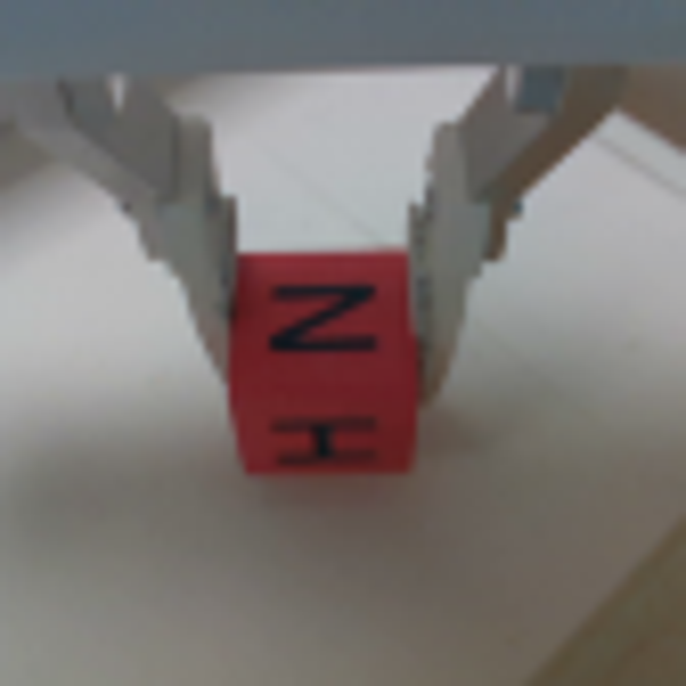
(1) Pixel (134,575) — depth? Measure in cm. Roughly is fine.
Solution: 18 cm, roughly.
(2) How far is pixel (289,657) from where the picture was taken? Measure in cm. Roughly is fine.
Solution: Roughly 17 cm.
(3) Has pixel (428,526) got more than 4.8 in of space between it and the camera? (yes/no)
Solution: Yes.
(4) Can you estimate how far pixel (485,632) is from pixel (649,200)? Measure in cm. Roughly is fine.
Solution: That's roughly 12 cm.
